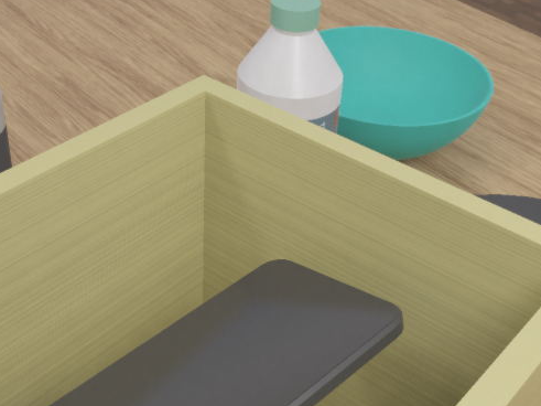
Can you tell how far point (60,372) is from the camera? Answer: 39.5 cm
What is the distance between the camera and the phone at pixel (191,396)? Answer: 30.4 cm
how far between the bowl at pixel (406,89) and the phone at pixel (191,396) Answer: 48.8 cm
